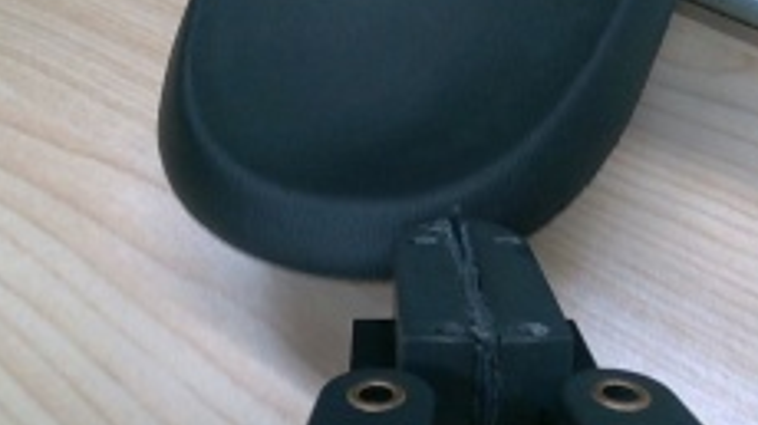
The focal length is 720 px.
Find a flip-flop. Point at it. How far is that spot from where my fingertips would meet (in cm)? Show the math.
Where the fingertips would meet: at (453, 285), depth: about 11.2 cm
Flip-flop: at (420, 34), depth: about 12.9 cm
Ahead = object depth - fingertip depth = 12.9 - 11.2 = 1.7 cm
Right of the fingertips: about -0.5 cm
Down from the fingertips: about -4.4 cm
Total distance = sqrt(ahead^2 + right^2 + down^2) = sqrt(1.7^2 + (-0.5)^2 + (-4.4)^2) = 4.7 cm
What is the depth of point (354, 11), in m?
0.135
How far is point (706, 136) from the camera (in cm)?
16.1
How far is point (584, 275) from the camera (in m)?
0.151
